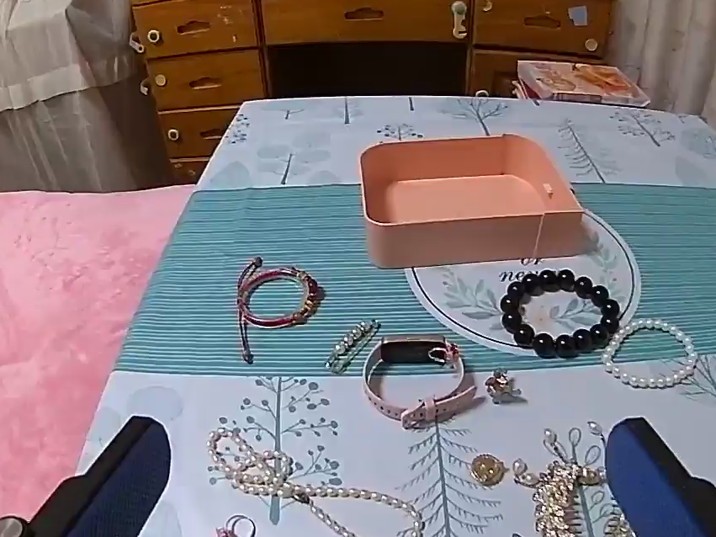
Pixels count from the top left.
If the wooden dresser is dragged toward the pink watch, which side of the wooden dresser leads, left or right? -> Right.
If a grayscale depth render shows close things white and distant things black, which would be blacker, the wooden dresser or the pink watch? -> The wooden dresser.
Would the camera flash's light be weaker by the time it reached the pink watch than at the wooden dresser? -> No.
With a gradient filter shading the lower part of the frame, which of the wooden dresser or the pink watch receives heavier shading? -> The pink watch.
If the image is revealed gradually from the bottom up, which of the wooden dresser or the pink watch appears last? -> The wooden dresser.
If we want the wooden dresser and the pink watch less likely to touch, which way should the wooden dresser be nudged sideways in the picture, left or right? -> Left.
